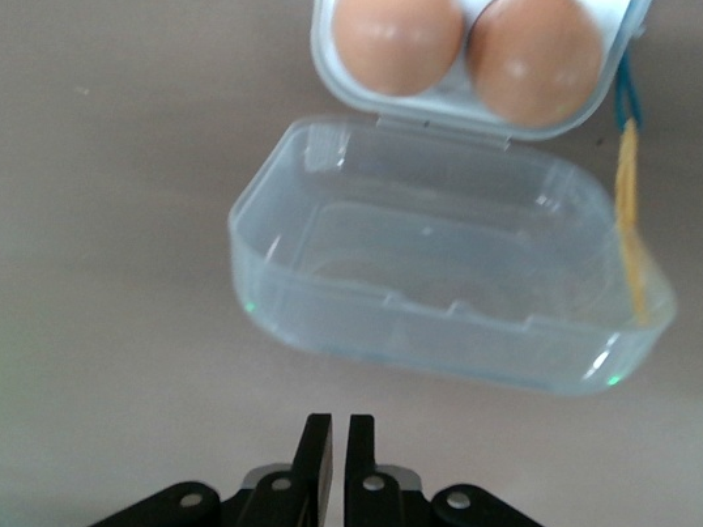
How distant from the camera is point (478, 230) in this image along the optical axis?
24.0 cm

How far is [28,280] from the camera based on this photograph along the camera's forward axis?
0.301m

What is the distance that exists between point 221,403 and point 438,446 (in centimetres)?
15.1

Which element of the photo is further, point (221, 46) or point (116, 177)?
point (116, 177)

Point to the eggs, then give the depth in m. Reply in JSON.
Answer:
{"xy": [396, 28], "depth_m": 0.155}

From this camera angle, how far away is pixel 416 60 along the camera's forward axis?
0.160 m

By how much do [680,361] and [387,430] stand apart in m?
0.184

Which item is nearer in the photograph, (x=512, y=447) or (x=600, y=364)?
(x=600, y=364)

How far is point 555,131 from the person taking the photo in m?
0.176

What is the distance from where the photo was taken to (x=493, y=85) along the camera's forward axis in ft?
0.534

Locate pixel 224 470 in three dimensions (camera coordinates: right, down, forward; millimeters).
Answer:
(-98, 159, 394)

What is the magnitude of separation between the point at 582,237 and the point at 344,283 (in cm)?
12.0

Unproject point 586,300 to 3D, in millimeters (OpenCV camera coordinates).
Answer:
(104, 16, 221)

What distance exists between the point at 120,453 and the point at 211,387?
12.3 cm

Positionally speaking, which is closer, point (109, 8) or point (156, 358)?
point (109, 8)

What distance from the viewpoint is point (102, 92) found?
0.743ft

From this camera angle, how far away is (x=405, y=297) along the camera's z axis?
0.890 feet

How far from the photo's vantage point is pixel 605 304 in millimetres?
204
